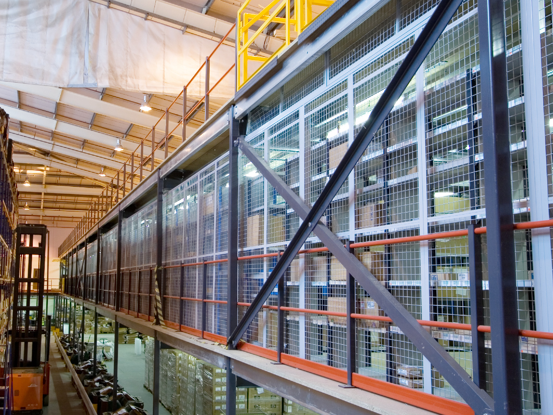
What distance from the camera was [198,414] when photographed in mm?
12307

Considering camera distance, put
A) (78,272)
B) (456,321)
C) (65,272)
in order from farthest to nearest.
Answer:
(65,272), (78,272), (456,321)

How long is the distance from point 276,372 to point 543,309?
2.93 metres

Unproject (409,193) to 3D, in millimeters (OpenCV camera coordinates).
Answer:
(1012, -108, 4065)

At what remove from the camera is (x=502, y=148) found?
2.94m

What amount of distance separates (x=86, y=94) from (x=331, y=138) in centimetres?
1764

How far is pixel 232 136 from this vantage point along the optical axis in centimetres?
733

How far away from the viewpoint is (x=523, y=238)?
312 cm

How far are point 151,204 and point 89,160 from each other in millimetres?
18699

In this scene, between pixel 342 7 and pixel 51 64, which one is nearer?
pixel 342 7

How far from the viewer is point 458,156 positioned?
364 cm

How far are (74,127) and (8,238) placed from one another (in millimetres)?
11536

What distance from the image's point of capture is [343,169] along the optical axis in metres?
4.40

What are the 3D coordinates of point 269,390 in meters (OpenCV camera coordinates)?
(-0.07, 1.88, 5.53)

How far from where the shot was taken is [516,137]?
3189 mm

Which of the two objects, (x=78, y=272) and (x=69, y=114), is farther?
(x=78, y=272)

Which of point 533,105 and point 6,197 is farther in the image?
point 6,197

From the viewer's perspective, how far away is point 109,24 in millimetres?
13282

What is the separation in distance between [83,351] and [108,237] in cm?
874

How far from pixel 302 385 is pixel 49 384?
19196 millimetres

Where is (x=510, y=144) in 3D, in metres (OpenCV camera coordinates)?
(1.41, -0.38, 3.22)

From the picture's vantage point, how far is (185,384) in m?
13.8

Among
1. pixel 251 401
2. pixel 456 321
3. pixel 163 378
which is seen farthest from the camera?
pixel 163 378
